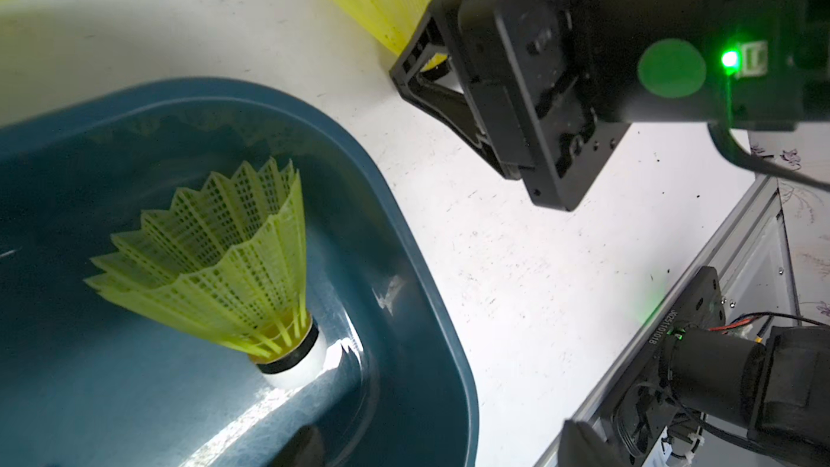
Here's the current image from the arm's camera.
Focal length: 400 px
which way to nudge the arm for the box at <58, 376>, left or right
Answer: Left
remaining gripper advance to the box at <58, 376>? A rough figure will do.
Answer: 3 centimeters
